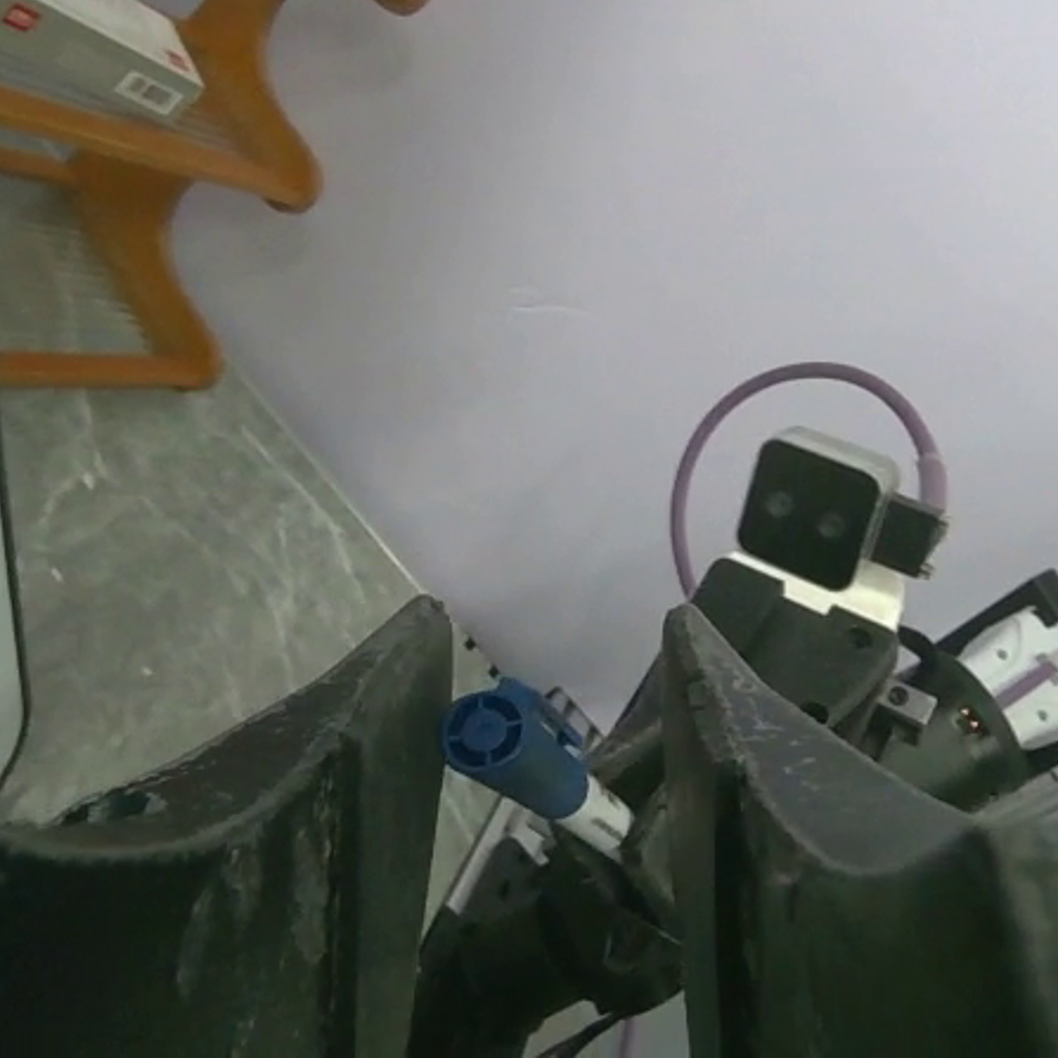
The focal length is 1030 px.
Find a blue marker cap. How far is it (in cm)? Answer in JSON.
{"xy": [507, 737], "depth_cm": 13.8}
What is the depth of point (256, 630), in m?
0.61
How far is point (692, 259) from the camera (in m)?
0.72
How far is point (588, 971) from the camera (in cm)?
51.3
